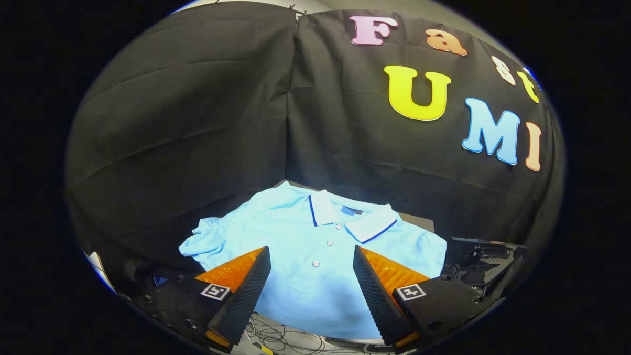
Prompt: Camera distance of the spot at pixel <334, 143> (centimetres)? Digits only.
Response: 83.1

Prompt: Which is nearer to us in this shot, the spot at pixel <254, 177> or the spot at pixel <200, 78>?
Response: spot at pixel <200, 78>

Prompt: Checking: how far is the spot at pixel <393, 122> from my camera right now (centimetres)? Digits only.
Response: 69.1

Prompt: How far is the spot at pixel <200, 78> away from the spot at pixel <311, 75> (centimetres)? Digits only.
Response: 53.0

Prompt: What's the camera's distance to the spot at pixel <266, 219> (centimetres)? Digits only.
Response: 29.0

